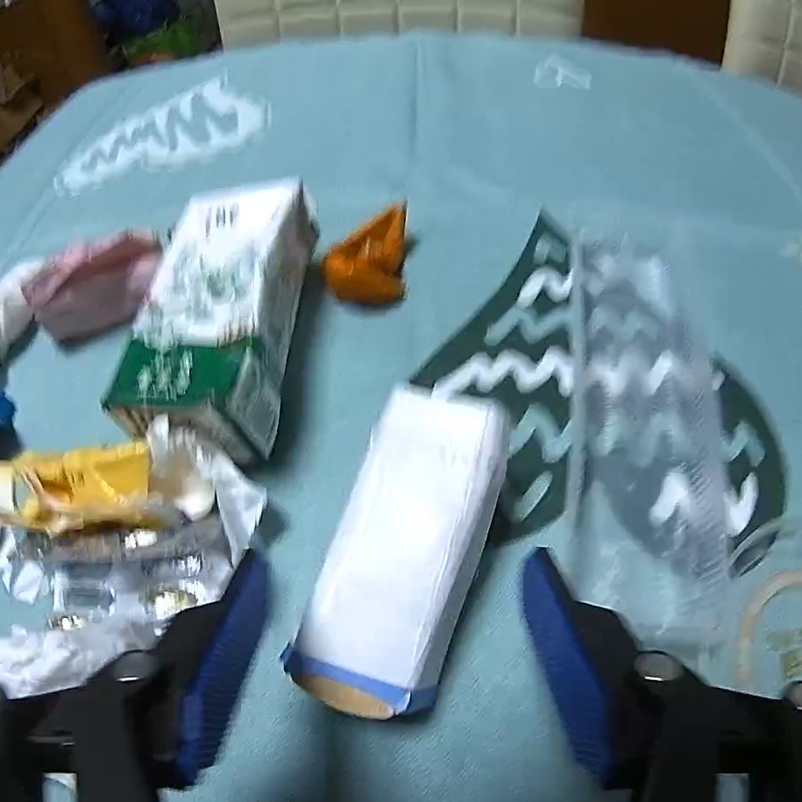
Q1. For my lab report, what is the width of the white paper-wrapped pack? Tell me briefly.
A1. Just about 37 millimeters.

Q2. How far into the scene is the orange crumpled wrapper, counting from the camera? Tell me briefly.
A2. 205 millimeters, roughly.

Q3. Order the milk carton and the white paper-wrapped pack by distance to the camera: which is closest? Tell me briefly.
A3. The nearer one is the white paper-wrapped pack.

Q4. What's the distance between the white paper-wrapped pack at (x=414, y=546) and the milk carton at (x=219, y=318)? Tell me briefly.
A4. Estimated: 93 millimeters.

